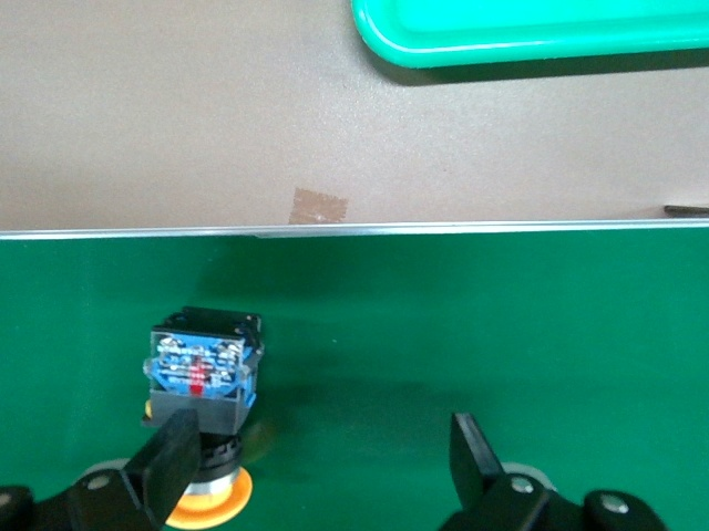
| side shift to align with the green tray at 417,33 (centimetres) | right by 4 |
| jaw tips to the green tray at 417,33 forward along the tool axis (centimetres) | 6 |
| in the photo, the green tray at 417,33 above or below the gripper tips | above |
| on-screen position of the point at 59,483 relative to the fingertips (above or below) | below |
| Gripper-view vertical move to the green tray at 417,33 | up |
